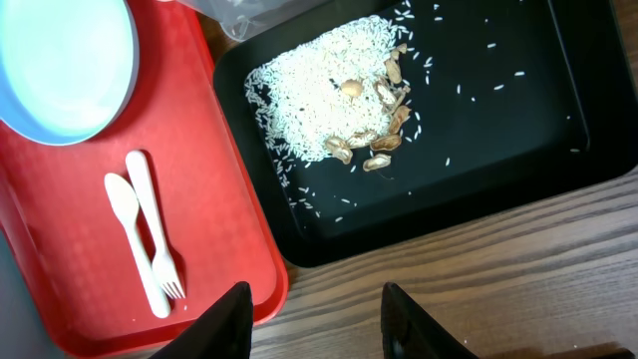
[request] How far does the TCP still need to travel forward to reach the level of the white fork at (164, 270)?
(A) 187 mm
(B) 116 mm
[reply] (A) 187 mm
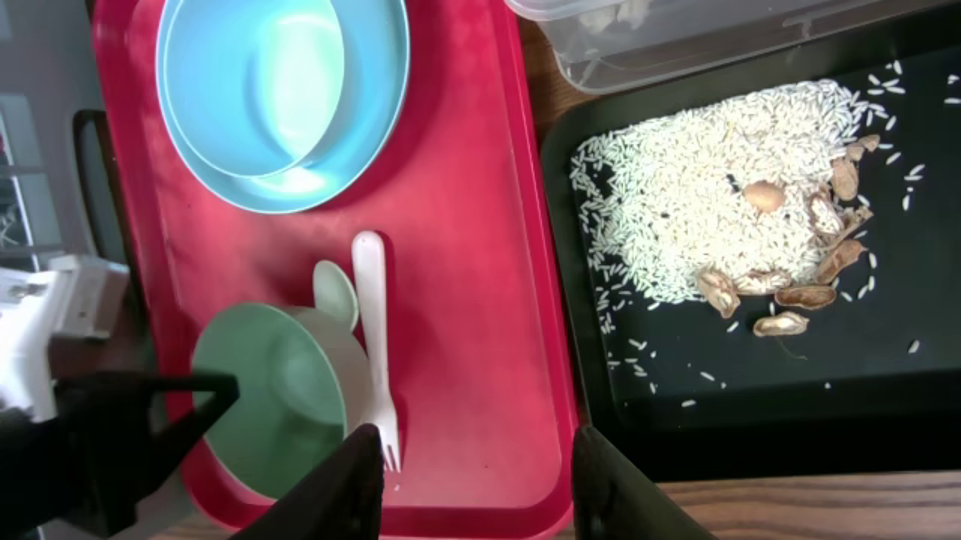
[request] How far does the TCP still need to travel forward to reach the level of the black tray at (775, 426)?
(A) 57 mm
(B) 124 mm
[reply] (B) 124 mm
